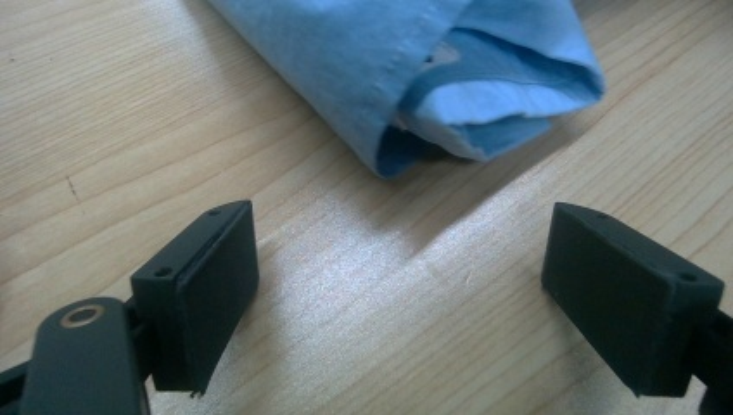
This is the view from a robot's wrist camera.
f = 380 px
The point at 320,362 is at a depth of 9.5 centimeters.
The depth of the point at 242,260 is 8.5 centimeters.
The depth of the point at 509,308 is 10.0 centimeters.
